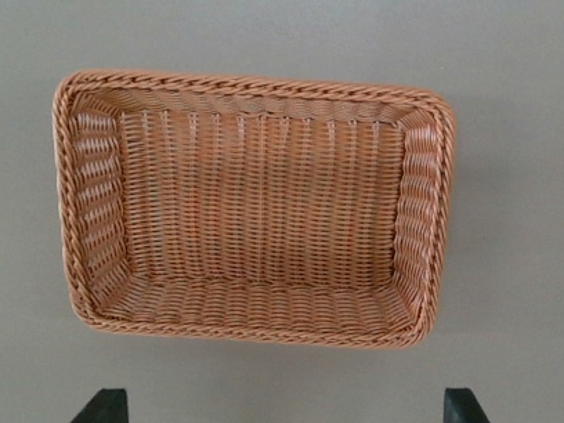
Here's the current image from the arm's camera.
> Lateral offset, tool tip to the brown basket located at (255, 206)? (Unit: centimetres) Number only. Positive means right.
-5.5
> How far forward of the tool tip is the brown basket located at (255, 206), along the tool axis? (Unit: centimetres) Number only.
36.8
